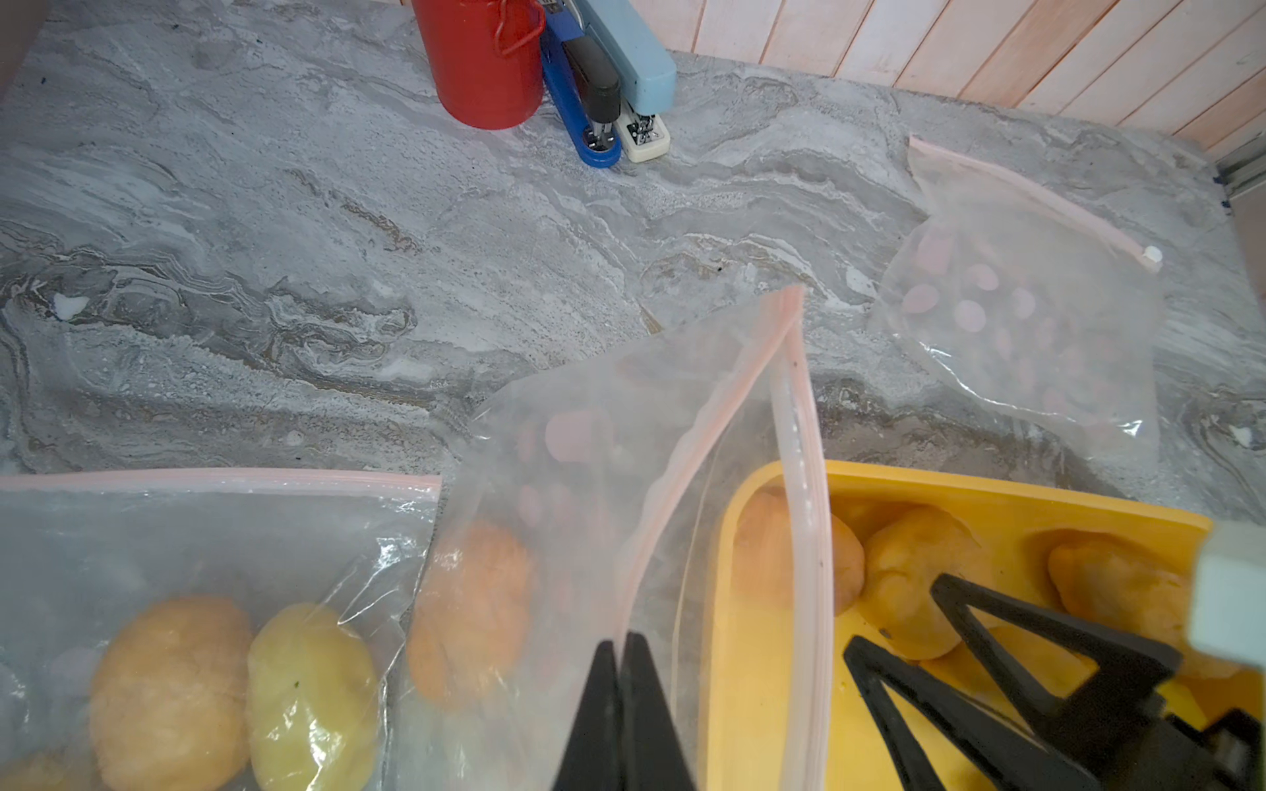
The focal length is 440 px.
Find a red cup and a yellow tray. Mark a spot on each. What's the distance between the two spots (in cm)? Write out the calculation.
Red cup: at (481, 37), depth ≈ 30.3 cm
Yellow tray: at (1017, 517), depth ≈ 29.7 cm
Gap in the image plane ≈ 47.5 cm
Depth gap = 30.3 − 29.7 = 0.6 cm
Straight-line distance = √(gap in the image plane² + depth gap²) = √(47.5² + 0.6²) = 47.5 cm
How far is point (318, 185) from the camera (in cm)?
33.9
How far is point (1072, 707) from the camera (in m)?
0.177
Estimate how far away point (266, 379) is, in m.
0.298
